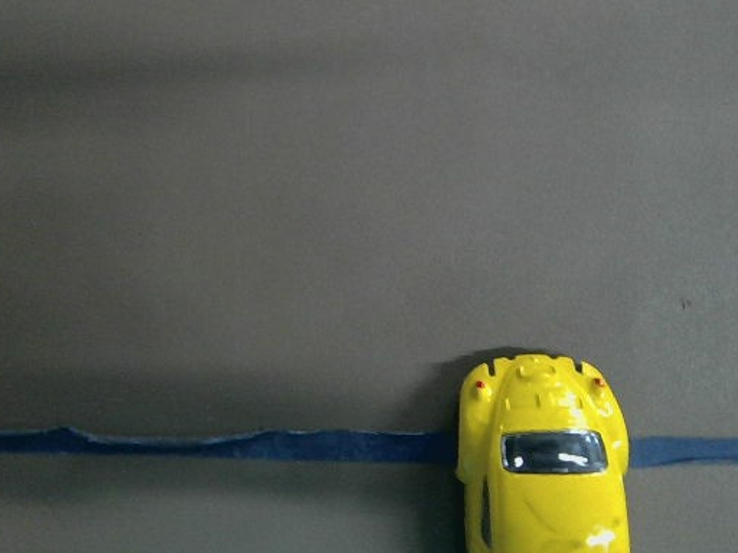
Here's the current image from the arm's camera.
> How far into the scene is the surface at (x=137, y=545), counting from the camera?
A) 214 mm
B) 111 mm
A
> How far into the scene is the surface at (x=90, y=7), counting from the camera?
A) 610 mm
B) 354 mm
C) 205 mm
C
> How far into the scene is the surface at (x=162, y=49), counting from the camera?
A) 474 mm
B) 312 mm
C) 135 mm
D) 206 mm
D
> How far into the scene is the surface at (x=448, y=450), counting from the camera?
A) 209 mm
B) 111 mm
A
> How far into the scene is the surface at (x=607, y=15), counting from the camera?
A) 102 mm
B) 394 mm
C) 200 mm
C
